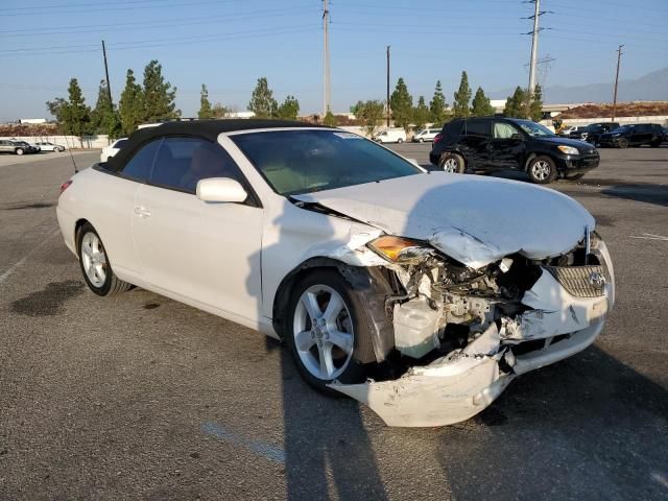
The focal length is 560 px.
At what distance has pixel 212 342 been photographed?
4125mm

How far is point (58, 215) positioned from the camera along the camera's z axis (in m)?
5.64

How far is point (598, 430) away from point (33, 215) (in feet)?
36.0

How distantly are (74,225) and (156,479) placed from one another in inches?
137

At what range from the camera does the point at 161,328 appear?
4.46 meters

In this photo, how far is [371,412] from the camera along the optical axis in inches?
121

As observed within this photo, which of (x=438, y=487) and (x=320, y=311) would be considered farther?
(x=320, y=311)

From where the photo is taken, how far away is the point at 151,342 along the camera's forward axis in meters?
4.18

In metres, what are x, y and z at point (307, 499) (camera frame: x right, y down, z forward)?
(-0.11, 1.07, 2.40)

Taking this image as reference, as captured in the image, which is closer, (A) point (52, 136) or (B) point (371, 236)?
(B) point (371, 236)

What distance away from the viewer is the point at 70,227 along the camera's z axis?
5406 millimetres

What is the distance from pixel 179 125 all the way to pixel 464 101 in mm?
70691

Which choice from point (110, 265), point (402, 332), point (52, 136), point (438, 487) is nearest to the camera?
point (438, 487)

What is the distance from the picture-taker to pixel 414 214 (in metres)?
3.07

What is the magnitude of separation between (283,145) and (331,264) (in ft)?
4.63

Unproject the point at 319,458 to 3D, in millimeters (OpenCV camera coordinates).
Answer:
(-68, 1004, 2682)

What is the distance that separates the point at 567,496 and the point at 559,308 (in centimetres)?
91

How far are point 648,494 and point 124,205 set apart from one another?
4.01 meters

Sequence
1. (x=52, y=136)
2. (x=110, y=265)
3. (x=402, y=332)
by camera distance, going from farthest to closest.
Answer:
(x=52, y=136) → (x=110, y=265) → (x=402, y=332)

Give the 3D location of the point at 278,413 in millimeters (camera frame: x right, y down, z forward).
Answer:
(-312, 914, 3113)

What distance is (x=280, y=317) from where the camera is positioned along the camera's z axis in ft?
11.3

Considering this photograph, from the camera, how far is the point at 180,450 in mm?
2801

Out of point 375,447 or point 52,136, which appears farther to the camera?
point 52,136
